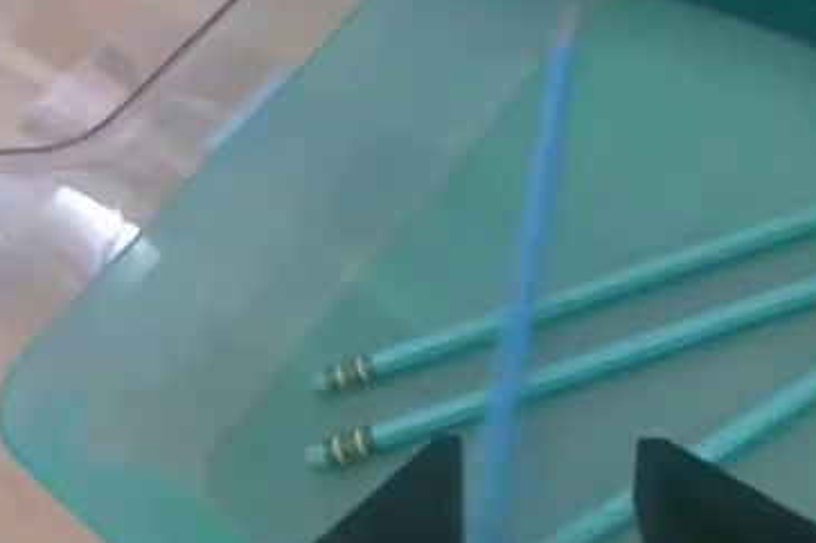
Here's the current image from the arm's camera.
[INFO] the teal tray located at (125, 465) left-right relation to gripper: Left.
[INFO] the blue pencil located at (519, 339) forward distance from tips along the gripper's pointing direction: 11.8 cm.
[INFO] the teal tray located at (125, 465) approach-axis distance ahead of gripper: 10.9 cm.
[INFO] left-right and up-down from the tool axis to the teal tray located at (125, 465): 12.6 cm to the left / 5.6 cm down.
